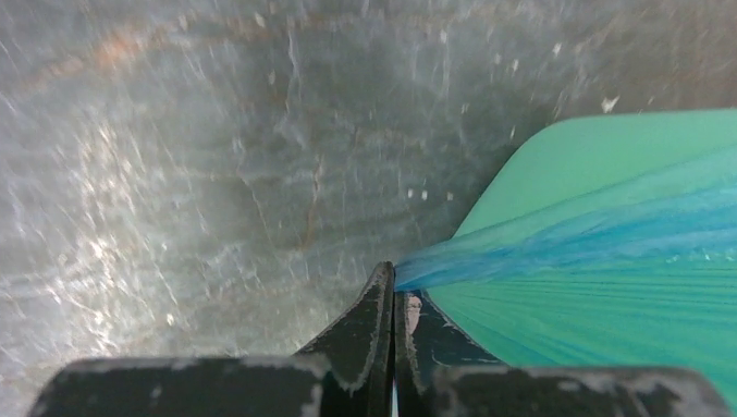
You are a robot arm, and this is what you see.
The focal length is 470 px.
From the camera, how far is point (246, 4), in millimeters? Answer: 184 mm.
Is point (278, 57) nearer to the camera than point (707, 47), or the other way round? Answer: Point (278, 57).
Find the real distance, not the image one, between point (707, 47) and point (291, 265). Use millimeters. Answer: 267 mm.
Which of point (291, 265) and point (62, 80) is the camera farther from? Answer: Point (291, 265).
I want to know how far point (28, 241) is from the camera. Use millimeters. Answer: 176 mm.
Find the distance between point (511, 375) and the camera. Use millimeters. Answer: 32 mm.
